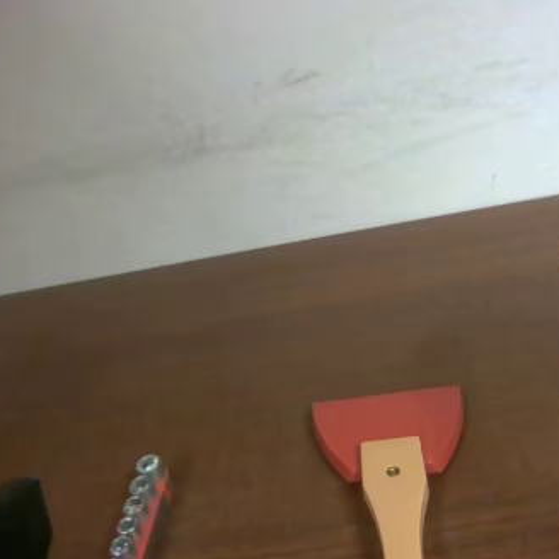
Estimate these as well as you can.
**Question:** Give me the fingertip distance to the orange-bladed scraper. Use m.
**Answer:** It measures 0.243 meters.

